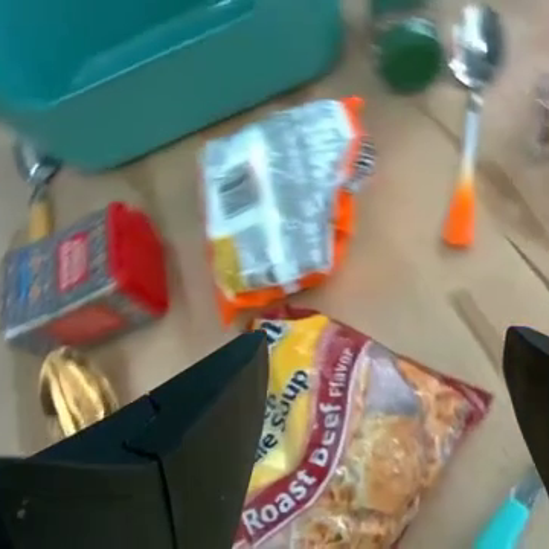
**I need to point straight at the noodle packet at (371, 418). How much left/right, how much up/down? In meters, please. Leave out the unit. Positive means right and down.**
[-0.002, +0.073]

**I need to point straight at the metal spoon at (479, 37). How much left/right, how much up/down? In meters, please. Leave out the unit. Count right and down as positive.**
[+0.070, -0.084]

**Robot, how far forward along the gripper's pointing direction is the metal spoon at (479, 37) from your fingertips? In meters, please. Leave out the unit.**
0.245

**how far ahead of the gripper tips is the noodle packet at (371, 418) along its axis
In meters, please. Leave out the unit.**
0.075

